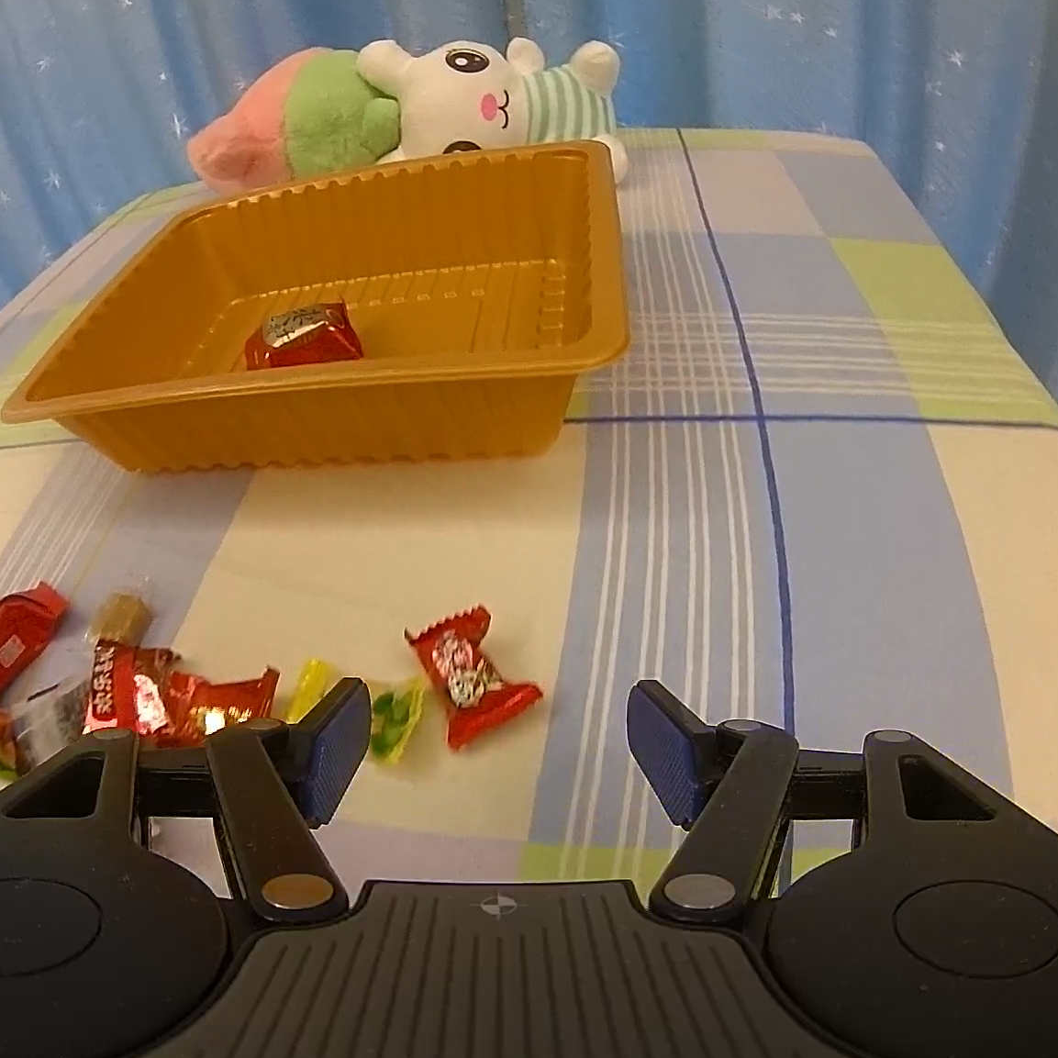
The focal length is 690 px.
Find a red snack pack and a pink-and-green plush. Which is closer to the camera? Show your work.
Red snack pack: pixel (481, 699), depth ≈ 19.8 cm
Pink-and-green plush: pixel (307, 120), depth ≈ 40.4 cm
Comparison: 19.8 < 40.4
Closer to the camera: red snack pack
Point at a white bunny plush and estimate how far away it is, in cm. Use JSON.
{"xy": [461, 94], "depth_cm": 39.6}
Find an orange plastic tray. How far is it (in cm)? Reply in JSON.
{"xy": [476, 269], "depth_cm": 37.9}
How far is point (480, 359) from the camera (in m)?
0.21
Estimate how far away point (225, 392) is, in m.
0.23
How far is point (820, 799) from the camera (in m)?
0.08
